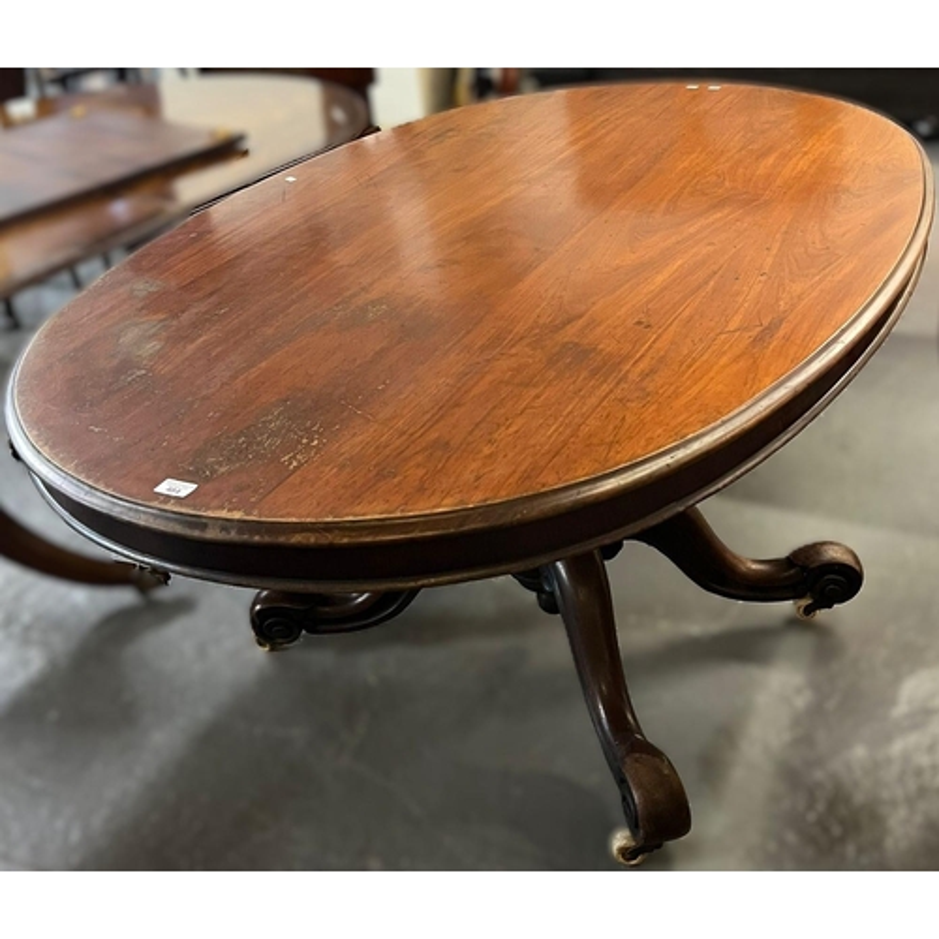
Input: Of the spot at [329, 213] and the spot at [211, 498], which sits deeper in the scene?
Output: The spot at [329, 213].
Input: Does the scrolled foot located at [615, 710] lie beyond 3 metres of the camera? Write 1 for yes and 0 for no.
Output: 0
Input: Tell me if the spot at [626, 192] is beyond 3.2 metres from the camera. Write 1 for yes and 0 for no.
Output: 0
Input: How far is the spot at [209, 216] from where the picture was taken? No need to be exact.
Output: 1.8 metres.
